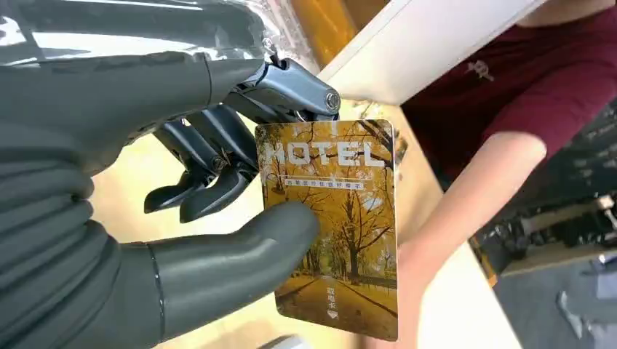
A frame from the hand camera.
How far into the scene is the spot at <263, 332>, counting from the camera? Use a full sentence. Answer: The spot at <263, 332> appears at a camera distance of 21 cm.
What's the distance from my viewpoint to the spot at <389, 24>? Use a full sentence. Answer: From the viewpoint of this photo, the spot at <389, 24> is 29 cm away.
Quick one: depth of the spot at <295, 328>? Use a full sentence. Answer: The estimated depth of the spot at <295, 328> from the camera is 22 cm.
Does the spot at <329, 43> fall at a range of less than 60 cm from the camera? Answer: yes
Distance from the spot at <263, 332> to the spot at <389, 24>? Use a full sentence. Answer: Going straight from the spot at <389, 24> to the spot at <263, 332> covers 28 cm.
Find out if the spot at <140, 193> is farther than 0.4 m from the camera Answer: no
